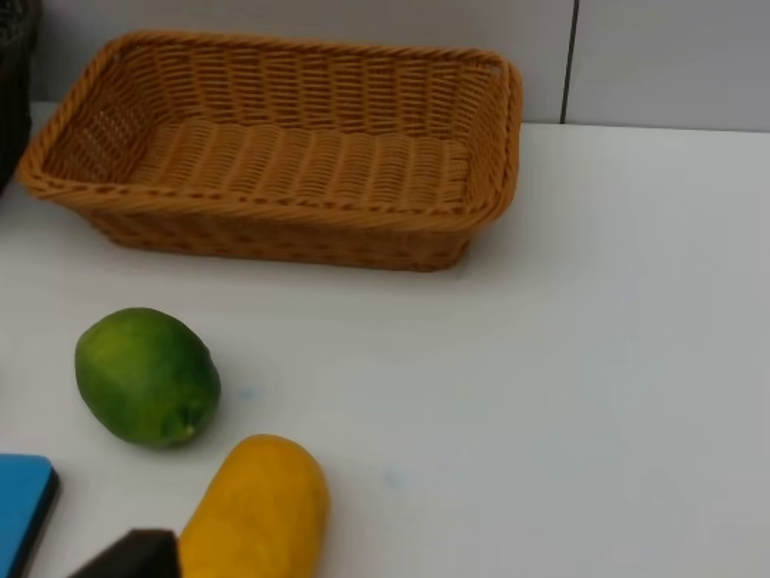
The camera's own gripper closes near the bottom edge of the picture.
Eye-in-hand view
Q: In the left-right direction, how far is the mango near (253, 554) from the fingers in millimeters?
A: 82 to the left
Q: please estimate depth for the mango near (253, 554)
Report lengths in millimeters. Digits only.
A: 360
